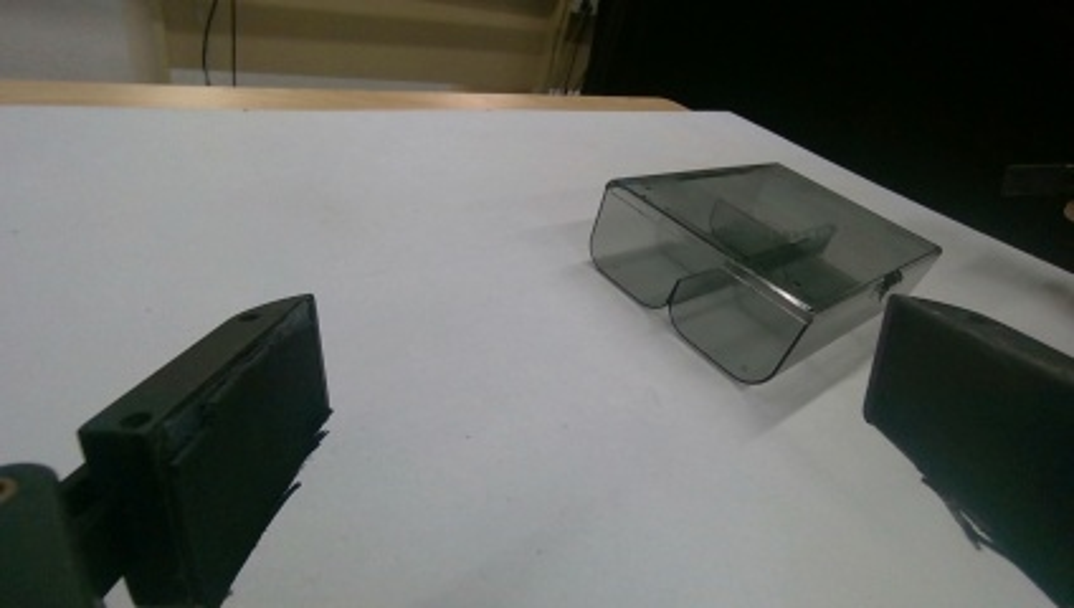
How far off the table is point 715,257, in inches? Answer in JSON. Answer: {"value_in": 1.8}
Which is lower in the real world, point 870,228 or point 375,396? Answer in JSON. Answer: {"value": "point 375,396"}
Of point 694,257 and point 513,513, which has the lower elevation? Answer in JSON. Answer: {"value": "point 513,513"}
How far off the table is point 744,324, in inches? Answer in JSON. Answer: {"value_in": 1.0}
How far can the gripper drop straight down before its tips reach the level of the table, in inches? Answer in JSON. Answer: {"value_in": 3.3}
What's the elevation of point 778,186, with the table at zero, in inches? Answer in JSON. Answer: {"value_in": 1.5}
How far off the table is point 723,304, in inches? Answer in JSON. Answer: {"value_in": 1.1}
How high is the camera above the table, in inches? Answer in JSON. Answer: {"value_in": 5.9}
